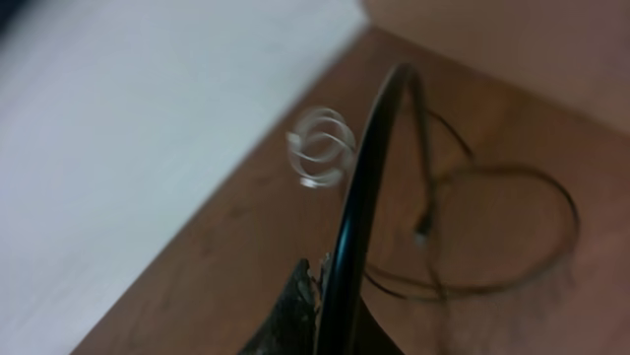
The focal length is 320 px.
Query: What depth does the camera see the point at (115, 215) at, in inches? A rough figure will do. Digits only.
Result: 22
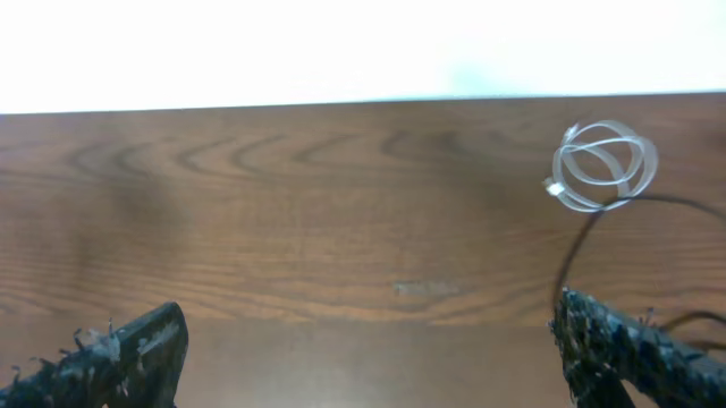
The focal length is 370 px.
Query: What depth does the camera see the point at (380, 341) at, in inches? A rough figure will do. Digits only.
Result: 18
